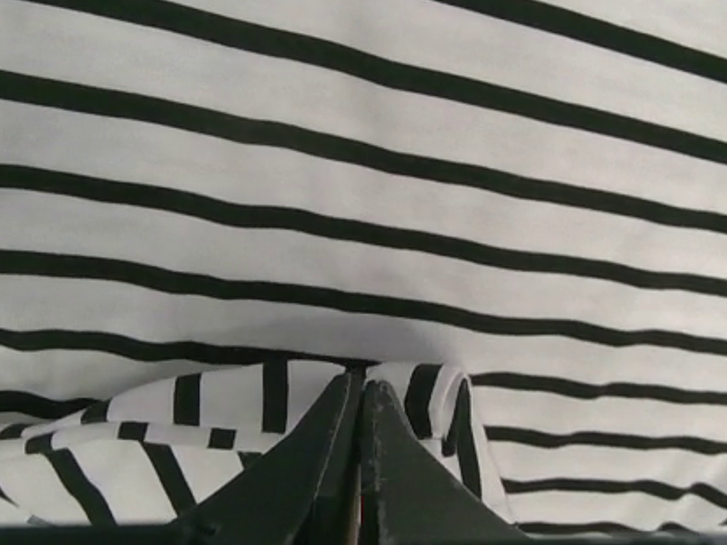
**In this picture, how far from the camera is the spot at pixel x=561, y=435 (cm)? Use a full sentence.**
The camera sees the spot at pixel x=561, y=435 at a depth of 20.7 centimetres.

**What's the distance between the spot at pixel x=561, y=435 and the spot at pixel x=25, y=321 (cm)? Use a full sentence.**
The distance of the spot at pixel x=561, y=435 from the spot at pixel x=25, y=321 is about 15.1 centimetres.

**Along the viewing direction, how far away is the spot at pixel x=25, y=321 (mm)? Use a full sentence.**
The estimated depth of the spot at pixel x=25, y=321 from the camera is 156 millimetres.

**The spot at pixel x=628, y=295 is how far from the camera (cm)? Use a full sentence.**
The camera is separated from the spot at pixel x=628, y=295 by 18.8 centimetres.

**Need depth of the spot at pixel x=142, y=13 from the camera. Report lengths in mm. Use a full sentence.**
The distance from the camera to the spot at pixel x=142, y=13 is 133 millimetres.

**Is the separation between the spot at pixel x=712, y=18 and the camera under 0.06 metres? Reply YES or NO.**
NO

